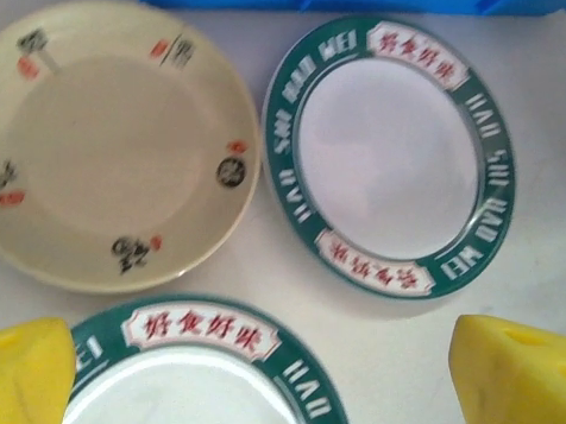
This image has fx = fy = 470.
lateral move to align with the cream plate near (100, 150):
left by 8.3 cm
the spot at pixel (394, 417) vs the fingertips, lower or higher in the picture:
lower
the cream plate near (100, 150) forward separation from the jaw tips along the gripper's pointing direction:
15.4 cm
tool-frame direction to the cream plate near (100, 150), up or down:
down
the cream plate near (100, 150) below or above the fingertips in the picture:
above
